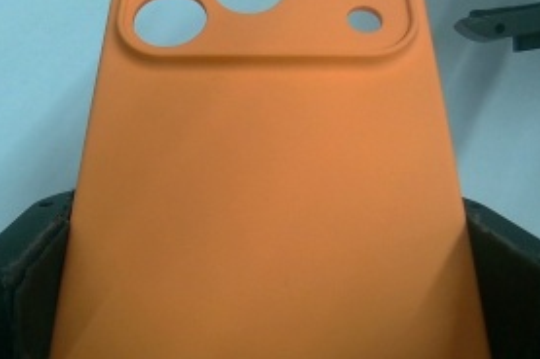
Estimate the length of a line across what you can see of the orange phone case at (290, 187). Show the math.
Real span ≈ 6.7 cm
Edges: (78, 187), (457, 187)
Span in the image = 457 - 78 = 379 px
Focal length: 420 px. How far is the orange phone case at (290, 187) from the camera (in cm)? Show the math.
Distance = focal length × real span / span in the image = 420 × 6.7 / 379 = 7.4 cm
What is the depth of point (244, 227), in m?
0.073
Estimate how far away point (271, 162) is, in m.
0.076
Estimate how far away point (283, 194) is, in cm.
7.4
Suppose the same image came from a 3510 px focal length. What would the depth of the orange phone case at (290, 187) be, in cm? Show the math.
Distance = focal length × real span / span in the image = 3510 × 6.7 / 379 = 62.1 cm
